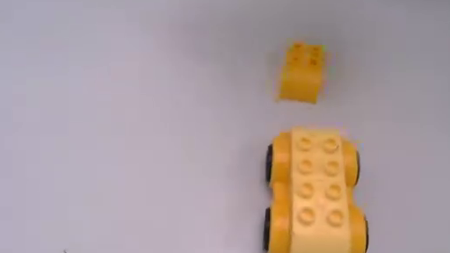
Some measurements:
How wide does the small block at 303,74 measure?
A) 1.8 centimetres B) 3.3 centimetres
B
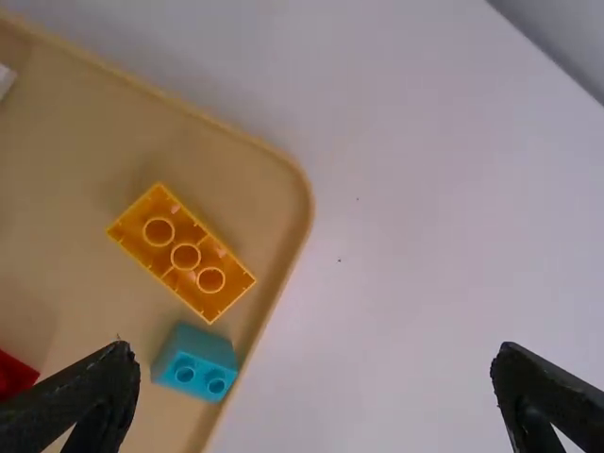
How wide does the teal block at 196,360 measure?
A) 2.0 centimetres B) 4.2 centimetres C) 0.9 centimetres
B
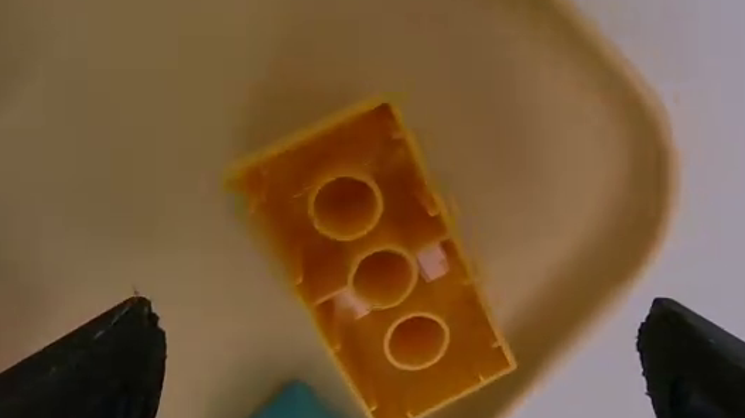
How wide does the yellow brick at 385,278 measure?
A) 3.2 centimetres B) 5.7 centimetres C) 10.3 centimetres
A
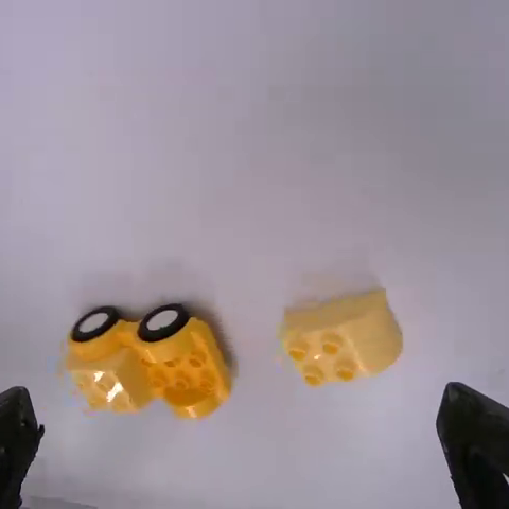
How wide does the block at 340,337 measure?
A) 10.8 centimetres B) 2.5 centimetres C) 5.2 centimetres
C
